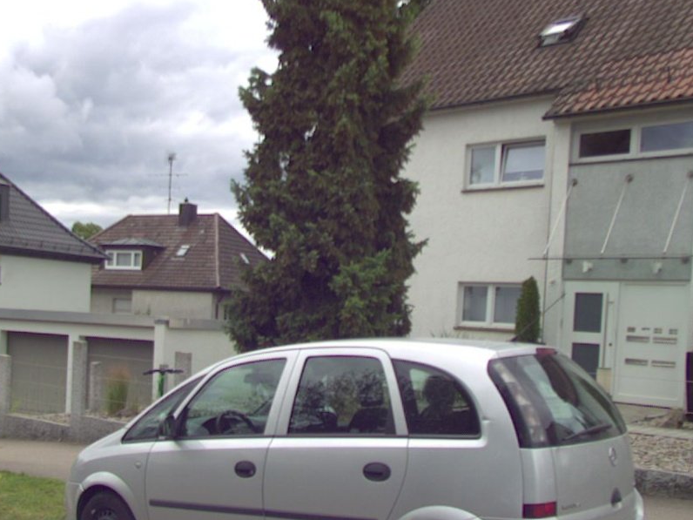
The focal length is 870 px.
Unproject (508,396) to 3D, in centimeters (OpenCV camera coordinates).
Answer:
(81, 68, 447)

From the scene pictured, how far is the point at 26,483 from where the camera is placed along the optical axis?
9506 millimetres

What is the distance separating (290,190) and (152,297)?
103ft

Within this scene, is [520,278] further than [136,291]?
No

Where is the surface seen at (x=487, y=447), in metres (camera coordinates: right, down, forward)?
(0.70, 0.92, 4.42)

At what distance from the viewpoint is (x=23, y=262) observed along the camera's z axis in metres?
32.9

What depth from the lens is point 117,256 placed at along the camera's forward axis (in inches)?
1791

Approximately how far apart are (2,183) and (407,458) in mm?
33452

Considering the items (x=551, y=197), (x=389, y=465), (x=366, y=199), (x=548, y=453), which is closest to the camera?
(x=548, y=453)

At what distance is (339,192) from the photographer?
12627mm

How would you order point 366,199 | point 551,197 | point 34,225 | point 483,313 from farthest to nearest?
point 34,225 > point 483,313 > point 551,197 > point 366,199

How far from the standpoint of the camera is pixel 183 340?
68.0 feet

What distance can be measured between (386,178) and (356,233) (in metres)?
1.08

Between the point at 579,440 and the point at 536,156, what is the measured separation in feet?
45.6

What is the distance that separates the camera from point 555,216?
639 inches

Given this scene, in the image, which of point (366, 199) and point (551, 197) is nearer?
point (366, 199)

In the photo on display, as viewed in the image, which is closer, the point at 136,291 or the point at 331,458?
the point at 331,458

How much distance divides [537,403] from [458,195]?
14181 millimetres

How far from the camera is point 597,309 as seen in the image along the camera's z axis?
15.7m

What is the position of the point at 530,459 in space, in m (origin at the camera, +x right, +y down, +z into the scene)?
(0.87, 0.93, 4.22)

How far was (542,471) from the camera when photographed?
4.20 metres

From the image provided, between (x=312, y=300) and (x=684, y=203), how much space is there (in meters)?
6.43

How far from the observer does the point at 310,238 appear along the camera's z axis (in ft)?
41.9
